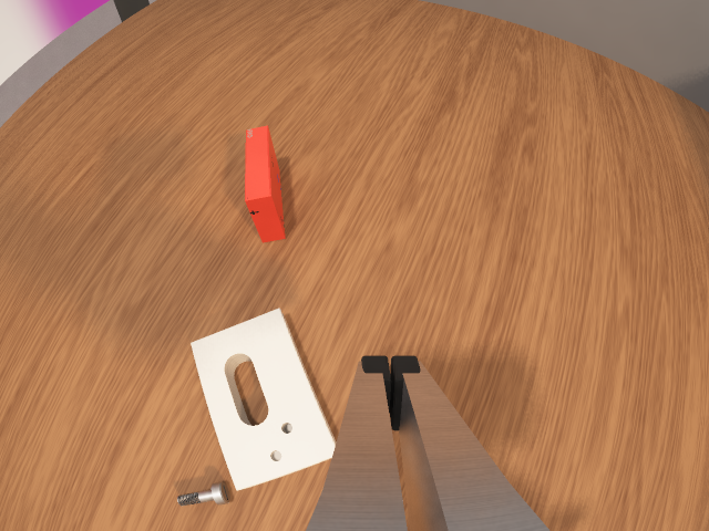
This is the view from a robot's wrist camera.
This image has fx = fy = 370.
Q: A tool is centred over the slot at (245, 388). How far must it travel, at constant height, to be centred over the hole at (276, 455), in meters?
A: 0.035
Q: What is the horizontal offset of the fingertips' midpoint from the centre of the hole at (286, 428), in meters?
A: 0.044
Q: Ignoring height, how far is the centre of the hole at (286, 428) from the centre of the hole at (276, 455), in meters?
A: 0.014
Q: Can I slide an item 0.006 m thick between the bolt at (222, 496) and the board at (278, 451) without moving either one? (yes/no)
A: Yes.
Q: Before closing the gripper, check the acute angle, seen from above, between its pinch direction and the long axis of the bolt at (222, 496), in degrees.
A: 20
